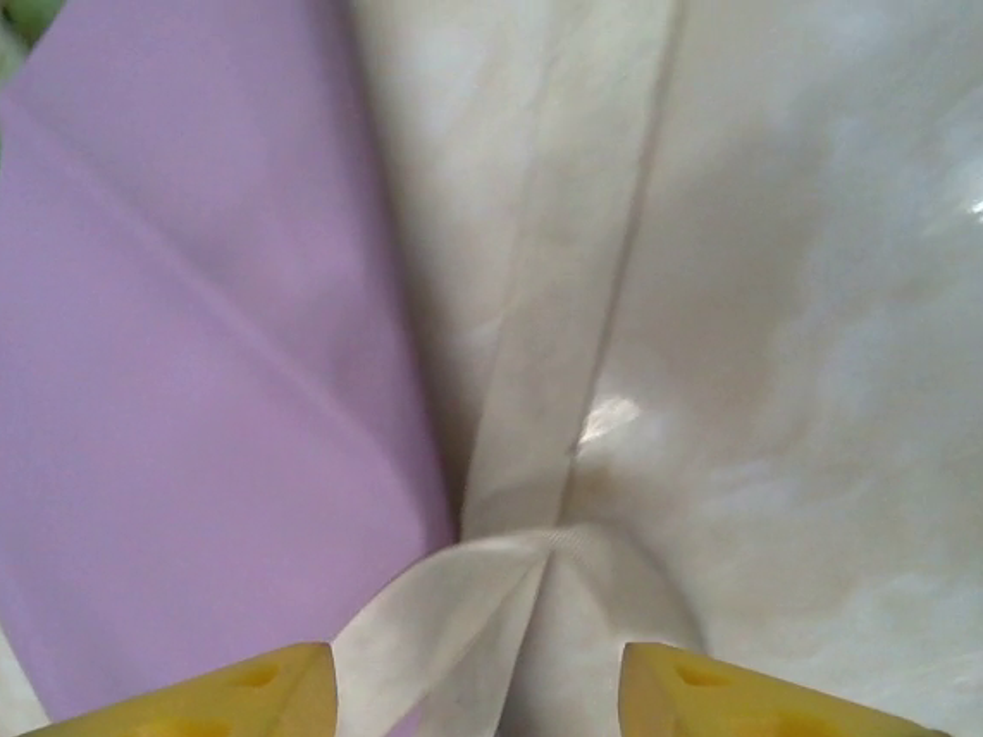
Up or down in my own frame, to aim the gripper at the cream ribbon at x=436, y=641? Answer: Down.
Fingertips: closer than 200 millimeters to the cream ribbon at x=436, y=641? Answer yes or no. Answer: Yes.
